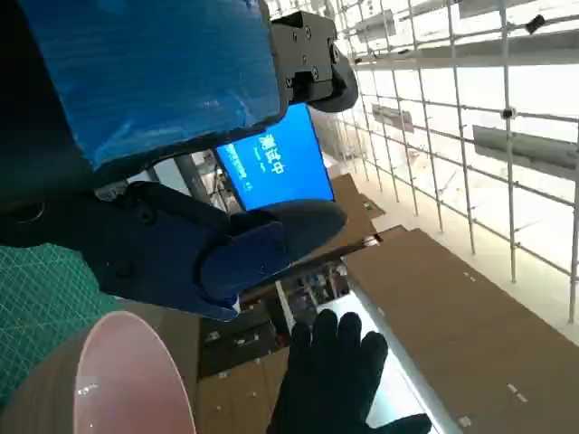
Point (575, 137) sits two hundred forty-two centimetres from the camera.
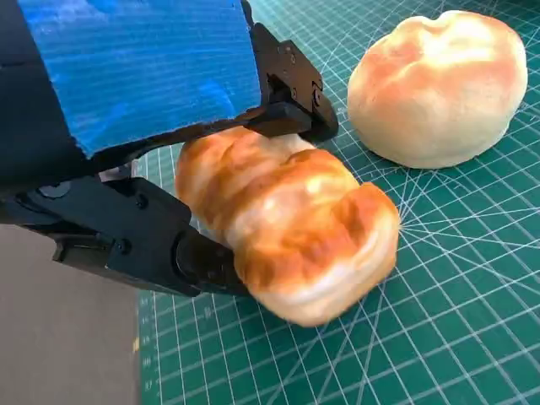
Point (406, 145) sits fourteen centimetres from the camera.
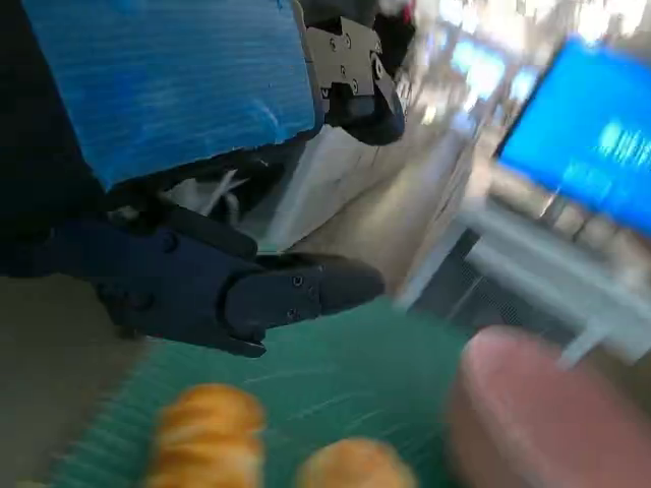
Point (234, 115) sits six centimetres from the camera.
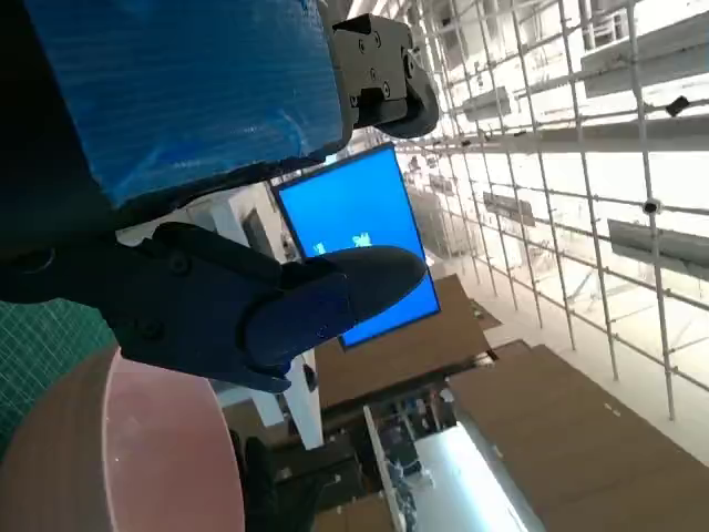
Point (628, 102) sits two hundred seventy-nine centimetres from the camera.
